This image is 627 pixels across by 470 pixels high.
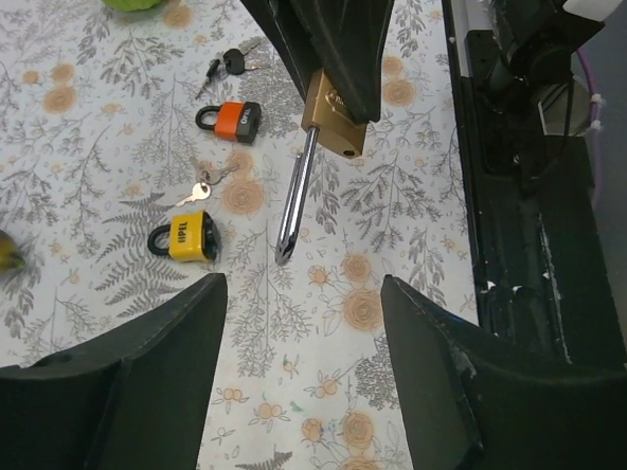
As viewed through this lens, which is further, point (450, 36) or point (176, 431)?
point (450, 36)

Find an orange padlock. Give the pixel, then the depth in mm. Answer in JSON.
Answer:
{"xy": [236, 121], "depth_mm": 449}

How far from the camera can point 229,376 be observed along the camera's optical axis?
37.7 cm

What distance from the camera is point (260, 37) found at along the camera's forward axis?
0.519 metres

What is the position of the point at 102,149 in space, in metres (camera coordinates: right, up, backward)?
(-0.239, 0.096, -0.463)

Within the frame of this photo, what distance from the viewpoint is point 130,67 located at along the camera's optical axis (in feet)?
1.656

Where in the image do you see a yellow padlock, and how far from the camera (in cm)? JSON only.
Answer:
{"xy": [189, 236], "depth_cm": 39.5}

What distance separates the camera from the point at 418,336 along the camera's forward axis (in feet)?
0.334

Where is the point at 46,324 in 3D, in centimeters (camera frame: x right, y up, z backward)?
(-25.9, -8.7, -39.4)

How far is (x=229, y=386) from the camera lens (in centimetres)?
37.3

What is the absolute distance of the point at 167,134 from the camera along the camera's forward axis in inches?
18.47

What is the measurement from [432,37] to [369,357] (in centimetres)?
39.6

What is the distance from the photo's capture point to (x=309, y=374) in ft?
1.237

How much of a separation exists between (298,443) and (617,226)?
38.4 centimetres

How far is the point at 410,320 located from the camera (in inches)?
4.33

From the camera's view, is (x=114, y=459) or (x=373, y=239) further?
(x=373, y=239)

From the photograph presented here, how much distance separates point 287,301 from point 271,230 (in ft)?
0.248

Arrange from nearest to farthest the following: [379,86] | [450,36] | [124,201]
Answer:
[379,86] < [124,201] < [450,36]

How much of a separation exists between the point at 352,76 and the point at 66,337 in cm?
37.5
